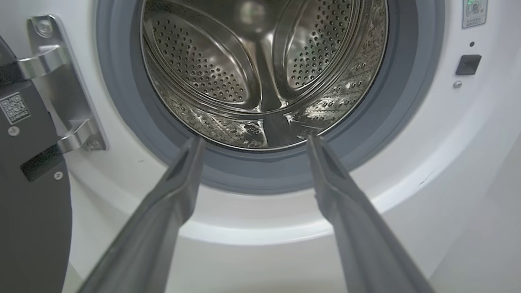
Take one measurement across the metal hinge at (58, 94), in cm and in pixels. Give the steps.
Physical size ≈ 12.4 cm
Endpoints: (29, 18), (78, 147)
Size in the image = √((78 − 29)² + (147 − 18)²) = 138 px
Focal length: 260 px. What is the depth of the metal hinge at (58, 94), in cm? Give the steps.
Depth = focal length × physical size / size in the image = 260 × 12.4 / 138 = 23.4 cm
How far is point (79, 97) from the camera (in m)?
0.262
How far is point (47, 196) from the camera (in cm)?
23.1
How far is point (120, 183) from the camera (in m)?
0.328
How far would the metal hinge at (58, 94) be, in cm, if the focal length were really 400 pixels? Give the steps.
Depth = focal length × physical size / size in the image = 400 × 12.4 / 138 = 35.9 cm
